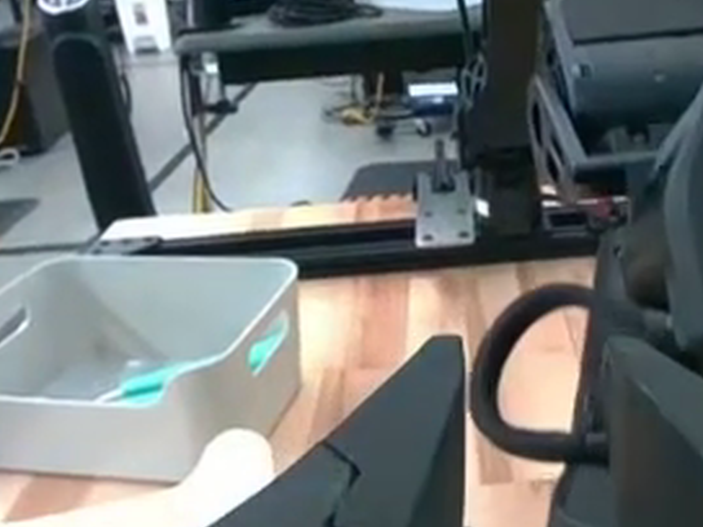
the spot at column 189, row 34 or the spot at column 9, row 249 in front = the spot at column 189, row 34
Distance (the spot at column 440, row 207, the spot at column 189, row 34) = 0.487 m
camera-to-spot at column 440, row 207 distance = 0.768 m
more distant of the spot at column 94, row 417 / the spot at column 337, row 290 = the spot at column 337, row 290
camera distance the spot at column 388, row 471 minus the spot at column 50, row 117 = -4.219 m
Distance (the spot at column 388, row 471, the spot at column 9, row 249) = 3.369 m
